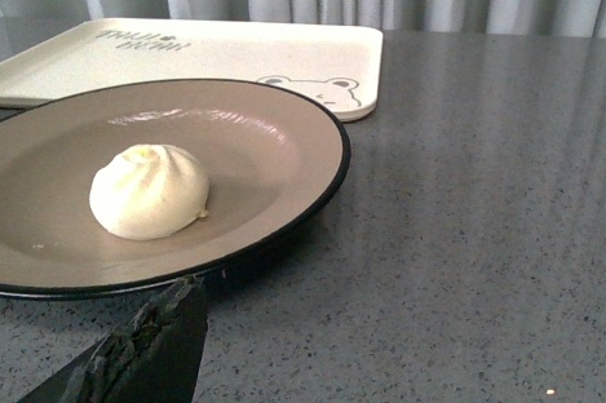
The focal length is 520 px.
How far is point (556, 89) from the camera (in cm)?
52.7
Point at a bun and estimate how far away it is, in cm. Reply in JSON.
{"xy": [149, 191], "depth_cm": 24.9}
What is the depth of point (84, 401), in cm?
6.5
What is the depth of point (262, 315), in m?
0.248
